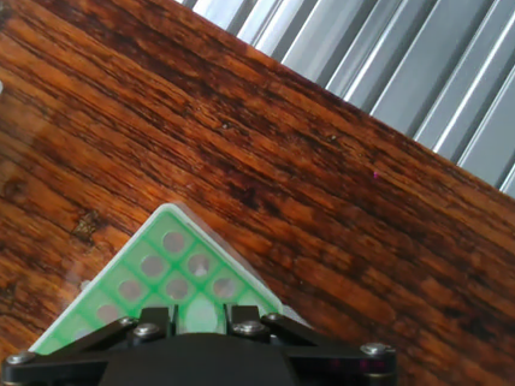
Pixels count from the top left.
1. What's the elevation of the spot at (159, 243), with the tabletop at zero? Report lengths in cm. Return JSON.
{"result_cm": 13.2}
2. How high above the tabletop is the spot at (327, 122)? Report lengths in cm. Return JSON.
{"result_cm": 0.0}
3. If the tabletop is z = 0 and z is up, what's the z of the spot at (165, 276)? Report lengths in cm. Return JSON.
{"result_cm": 13.3}
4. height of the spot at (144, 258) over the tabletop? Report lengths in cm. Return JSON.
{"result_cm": 13.2}
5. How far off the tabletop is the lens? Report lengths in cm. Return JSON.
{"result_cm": 41.9}
